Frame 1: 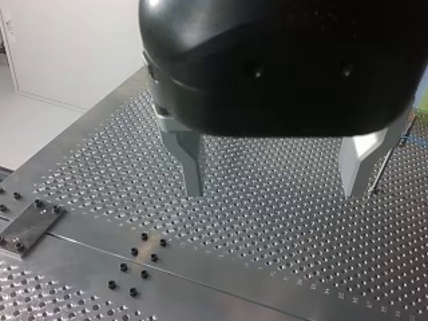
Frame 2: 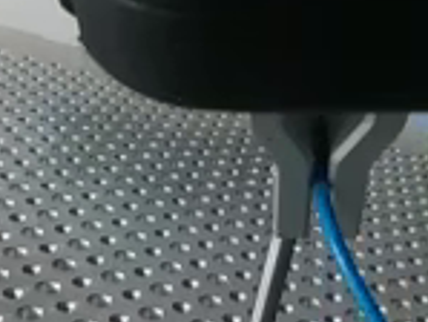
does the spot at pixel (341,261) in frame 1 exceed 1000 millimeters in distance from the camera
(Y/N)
N
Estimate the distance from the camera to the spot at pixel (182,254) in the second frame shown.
About 378 millimeters.
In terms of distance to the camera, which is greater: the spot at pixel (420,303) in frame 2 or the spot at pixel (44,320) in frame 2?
Farther: the spot at pixel (420,303) in frame 2
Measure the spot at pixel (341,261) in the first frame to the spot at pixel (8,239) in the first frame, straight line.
Roughly 480 millimeters in a straight line.
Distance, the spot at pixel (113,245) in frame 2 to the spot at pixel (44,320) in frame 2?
approx 68 millimeters
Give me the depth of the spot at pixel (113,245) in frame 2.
Approximately 372 millimeters.
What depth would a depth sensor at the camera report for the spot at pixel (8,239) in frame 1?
I'd say 579 millimeters.
